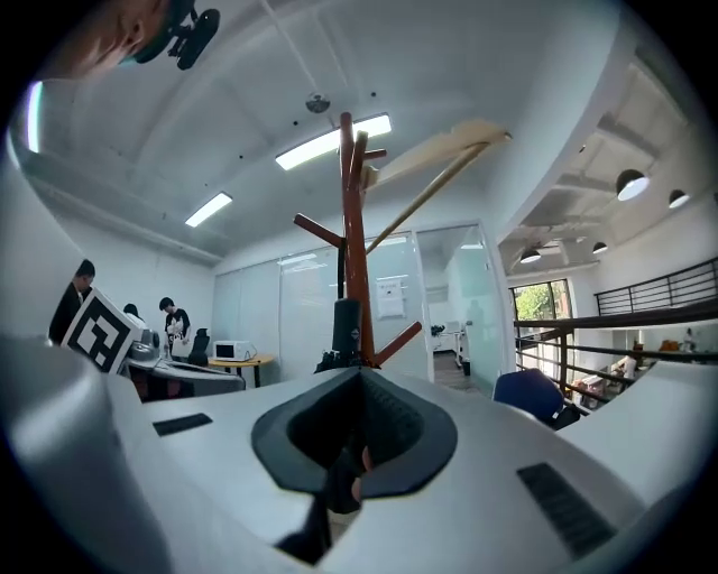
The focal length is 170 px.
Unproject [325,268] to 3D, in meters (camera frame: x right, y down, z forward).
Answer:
(-0.520, -0.253, 2.461)

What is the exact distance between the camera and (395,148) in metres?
2.042

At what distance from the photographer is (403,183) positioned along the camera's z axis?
2.371m

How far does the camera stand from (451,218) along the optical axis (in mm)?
2109

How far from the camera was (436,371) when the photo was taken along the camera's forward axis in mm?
3232

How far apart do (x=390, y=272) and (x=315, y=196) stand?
1.953m

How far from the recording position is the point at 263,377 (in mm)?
2440

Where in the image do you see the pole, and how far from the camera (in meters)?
(356, 258), 0.246 meters

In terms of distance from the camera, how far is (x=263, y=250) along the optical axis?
2.929 m

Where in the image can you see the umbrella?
(347, 327)

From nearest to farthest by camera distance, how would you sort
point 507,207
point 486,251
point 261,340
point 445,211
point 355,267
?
point 355,267, point 507,207, point 486,251, point 445,211, point 261,340

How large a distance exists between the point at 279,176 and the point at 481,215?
3191 millimetres

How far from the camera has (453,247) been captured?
2.512 m

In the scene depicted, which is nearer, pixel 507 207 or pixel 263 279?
pixel 507 207

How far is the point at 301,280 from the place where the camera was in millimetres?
2545

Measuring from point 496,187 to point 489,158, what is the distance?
409mm

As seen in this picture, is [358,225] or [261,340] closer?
[358,225]

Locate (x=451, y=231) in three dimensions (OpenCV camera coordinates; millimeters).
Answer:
(1274, -764, 2170)

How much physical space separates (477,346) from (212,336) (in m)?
5.213
